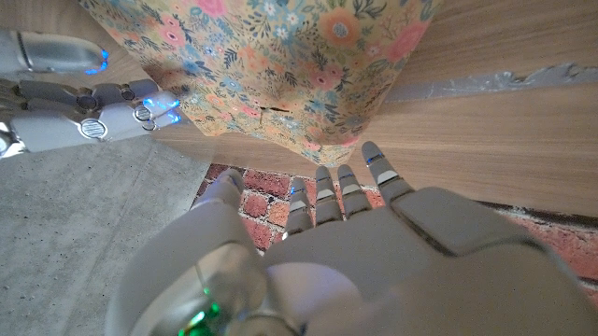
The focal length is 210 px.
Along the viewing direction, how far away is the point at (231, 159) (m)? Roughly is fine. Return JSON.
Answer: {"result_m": 0.63}
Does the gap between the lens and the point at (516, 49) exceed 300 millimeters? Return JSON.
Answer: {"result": false}
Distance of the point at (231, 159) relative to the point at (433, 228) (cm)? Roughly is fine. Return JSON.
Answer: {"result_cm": 61}
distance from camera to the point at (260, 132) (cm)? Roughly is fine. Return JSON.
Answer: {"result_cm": 28}
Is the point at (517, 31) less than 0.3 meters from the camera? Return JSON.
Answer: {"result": true}
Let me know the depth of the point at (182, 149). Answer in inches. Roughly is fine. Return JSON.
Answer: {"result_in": 29}
